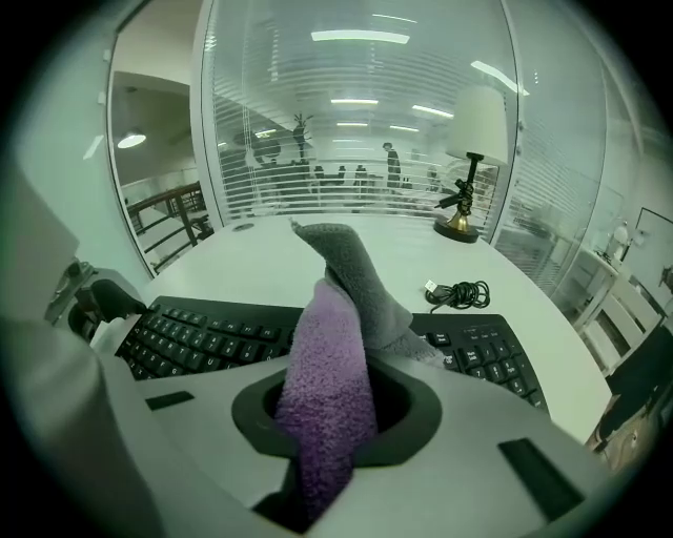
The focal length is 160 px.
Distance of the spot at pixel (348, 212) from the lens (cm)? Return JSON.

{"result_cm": 50.6}

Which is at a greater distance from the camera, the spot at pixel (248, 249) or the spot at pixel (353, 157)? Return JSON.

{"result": "spot at pixel (353, 157)"}

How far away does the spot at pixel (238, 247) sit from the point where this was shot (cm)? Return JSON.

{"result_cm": 31.8}

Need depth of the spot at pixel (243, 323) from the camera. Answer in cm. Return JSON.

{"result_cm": 13.1}

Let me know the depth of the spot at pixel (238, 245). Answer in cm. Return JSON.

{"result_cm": 32.9}

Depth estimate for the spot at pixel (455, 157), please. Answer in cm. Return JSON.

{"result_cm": 31.2}

